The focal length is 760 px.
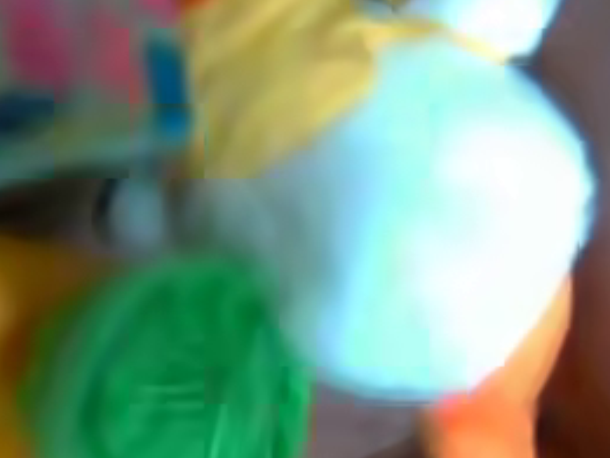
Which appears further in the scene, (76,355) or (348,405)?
(348,405)

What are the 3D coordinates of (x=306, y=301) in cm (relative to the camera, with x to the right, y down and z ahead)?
(0.0, 1.3, 14.2)

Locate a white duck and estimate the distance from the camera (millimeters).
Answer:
[409, 252], 138 millimeters

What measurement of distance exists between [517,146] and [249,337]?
56 millimetres

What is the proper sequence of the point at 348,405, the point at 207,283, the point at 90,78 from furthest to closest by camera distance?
the point at 348,405, the point at 207,283, the point at 90,78

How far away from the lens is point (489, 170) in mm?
140

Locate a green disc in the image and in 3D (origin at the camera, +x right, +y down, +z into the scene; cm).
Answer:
[165,416], at (-2.5, 3.4, 13.3)

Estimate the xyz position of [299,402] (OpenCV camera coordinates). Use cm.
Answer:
(-0.1, 3.4, 14.9)

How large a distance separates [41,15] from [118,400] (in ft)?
0.21

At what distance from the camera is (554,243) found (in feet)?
0.48

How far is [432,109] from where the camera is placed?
0.464 ft

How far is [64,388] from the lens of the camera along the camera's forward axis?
4.97 inches

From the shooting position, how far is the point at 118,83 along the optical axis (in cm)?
12.0

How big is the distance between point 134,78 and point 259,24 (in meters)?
0.03

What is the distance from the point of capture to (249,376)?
140mm

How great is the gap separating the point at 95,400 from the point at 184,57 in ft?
0.21

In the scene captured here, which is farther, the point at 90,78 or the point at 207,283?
the point at 207,283

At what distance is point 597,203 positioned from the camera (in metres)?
0.15

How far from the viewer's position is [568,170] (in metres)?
0.14
